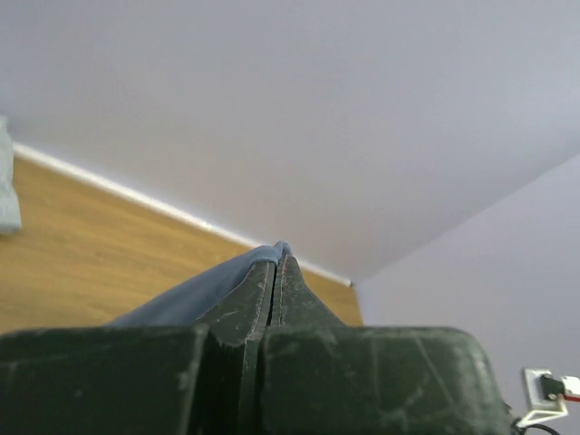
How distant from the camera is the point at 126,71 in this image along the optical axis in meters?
0.522

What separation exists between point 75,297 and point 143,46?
37.8cm

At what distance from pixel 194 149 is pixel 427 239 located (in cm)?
68.8

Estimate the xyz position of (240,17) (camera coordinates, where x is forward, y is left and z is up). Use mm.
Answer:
(487, 72, 283)

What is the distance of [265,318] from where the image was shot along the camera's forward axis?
0.269ft

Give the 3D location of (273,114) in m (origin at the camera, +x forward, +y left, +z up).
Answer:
(0.616, 0.033, 0.188)

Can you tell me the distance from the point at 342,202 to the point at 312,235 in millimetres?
129

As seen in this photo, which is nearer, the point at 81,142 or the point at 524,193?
the point at 81,142

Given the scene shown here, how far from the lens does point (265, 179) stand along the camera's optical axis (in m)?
0.735

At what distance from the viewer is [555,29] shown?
568 mm

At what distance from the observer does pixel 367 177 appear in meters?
0.770

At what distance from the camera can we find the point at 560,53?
0.602 m

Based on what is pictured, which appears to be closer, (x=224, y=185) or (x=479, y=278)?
(x=224, y=185)

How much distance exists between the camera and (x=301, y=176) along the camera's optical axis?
742mm

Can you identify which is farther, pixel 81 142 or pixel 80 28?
pixel 81 142

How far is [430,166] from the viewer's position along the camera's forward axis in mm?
773

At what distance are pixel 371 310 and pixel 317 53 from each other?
777 mm
